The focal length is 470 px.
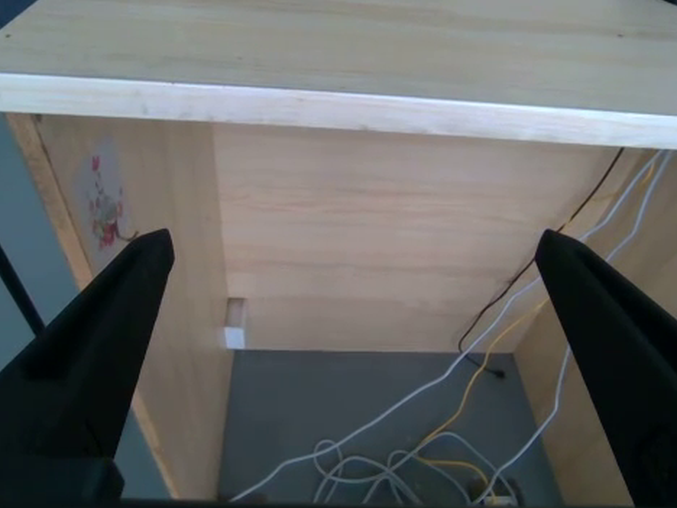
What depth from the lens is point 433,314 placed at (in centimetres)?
111.3

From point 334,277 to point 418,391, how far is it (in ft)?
1.21

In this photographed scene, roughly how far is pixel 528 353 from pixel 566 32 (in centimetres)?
97.8

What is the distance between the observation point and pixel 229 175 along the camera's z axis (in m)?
0.79

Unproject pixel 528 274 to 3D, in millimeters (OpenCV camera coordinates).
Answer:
(399, 44, 1027)

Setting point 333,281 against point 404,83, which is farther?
point 333,281

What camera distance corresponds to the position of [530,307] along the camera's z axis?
1.11m

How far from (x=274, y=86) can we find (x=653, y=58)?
25.0 cm

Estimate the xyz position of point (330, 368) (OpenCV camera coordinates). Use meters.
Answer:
(-0.023, 0.276, 1.144)

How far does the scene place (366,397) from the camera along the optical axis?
111.2cm

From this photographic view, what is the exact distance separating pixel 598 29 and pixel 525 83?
0.13m

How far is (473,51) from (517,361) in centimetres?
107.3

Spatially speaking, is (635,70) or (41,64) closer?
(41,64)

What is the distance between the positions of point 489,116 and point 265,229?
2.213 feet

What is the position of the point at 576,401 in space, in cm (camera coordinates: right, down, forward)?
(49.4, 30.9, 101.0)

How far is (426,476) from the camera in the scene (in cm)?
103.2

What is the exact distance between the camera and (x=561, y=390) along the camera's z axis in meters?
1.06

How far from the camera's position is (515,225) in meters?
0.93

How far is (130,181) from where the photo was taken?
393mm

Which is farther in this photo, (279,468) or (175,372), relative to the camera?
(279,468)

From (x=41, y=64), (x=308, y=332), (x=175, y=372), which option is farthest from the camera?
(x=308, y=332)

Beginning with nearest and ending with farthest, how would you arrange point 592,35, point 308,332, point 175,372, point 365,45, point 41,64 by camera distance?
point 41,64 < point 365,45 < point 592,35 < point 175,372 < point 308,332

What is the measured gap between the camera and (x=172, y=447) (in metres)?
0.54
